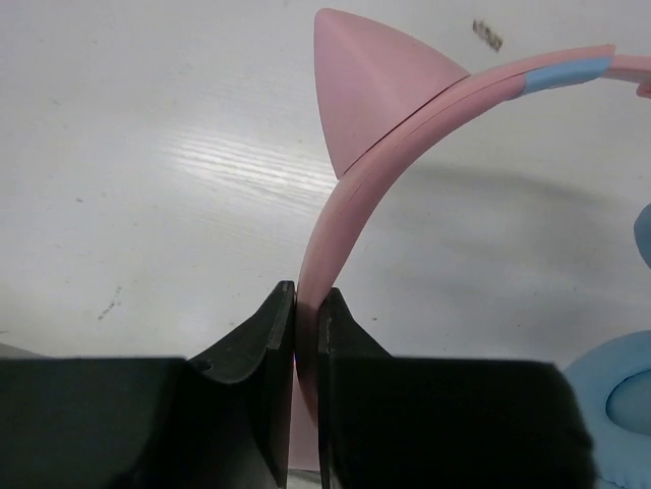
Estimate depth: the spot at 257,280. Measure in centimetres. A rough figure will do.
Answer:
37 centimetres
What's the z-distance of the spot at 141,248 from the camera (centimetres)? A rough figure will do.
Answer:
38 centimetres
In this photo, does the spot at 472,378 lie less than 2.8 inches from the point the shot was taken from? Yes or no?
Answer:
yes
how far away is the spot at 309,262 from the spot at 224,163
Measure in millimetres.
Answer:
268 millimetres
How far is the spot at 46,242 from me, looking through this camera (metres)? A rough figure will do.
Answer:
0.38 metres
